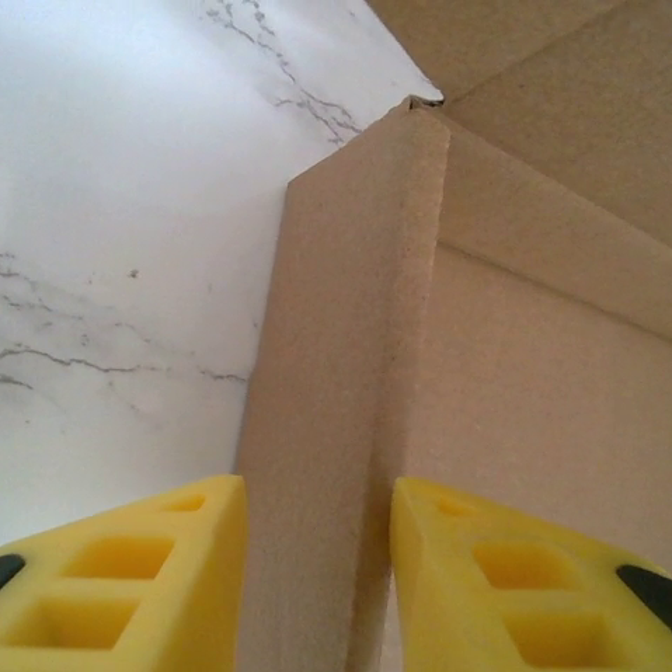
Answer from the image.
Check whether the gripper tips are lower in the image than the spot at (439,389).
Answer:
Yes.
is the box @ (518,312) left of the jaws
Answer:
no
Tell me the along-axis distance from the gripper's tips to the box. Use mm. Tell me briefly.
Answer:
Something like 103 mm.
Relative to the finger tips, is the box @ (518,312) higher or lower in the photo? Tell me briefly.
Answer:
The box @ (518,312) is higher in the photo.
